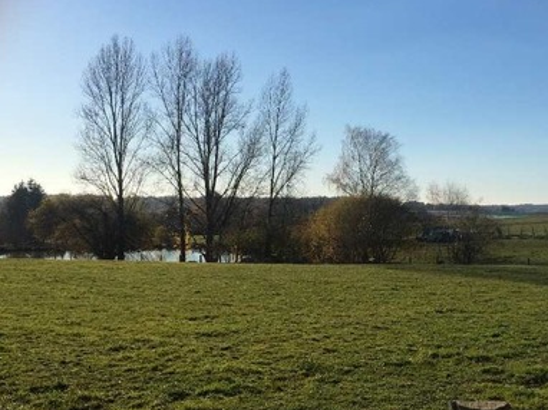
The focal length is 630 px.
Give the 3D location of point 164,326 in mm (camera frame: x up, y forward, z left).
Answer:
(-2660, 13864, 2380)

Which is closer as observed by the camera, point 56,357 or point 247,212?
point 56,357

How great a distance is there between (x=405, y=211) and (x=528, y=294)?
2971 centimetres

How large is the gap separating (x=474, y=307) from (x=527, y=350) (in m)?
5.96

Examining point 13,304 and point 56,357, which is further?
point 13,304

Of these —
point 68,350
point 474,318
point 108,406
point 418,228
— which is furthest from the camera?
point 418,228

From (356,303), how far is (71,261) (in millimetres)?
23316

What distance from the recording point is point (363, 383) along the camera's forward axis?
8785mm

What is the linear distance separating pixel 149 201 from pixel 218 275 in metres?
29.2

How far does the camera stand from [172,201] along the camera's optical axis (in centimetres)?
5352

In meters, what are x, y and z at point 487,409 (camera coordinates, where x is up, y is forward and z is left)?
(-0.77, 2.28, -0.80)

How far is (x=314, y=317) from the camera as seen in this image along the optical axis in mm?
15057

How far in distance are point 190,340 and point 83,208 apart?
151 feet

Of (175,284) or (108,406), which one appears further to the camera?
(175,284)

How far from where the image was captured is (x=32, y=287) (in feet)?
69.8

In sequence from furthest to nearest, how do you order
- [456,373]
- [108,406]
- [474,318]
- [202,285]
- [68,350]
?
[202,285] → [474,318] → [68,350] → [456,373] → [108,406]

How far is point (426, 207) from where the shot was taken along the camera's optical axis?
56.5m

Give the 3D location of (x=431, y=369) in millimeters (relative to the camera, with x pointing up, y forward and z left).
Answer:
(-2610, 9658, -2488)

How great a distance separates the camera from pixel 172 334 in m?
12.8

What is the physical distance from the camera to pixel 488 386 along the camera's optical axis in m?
8.53

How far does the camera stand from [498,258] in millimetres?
49910

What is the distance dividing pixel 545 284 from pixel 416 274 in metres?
6.69

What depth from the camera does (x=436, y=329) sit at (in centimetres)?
1326
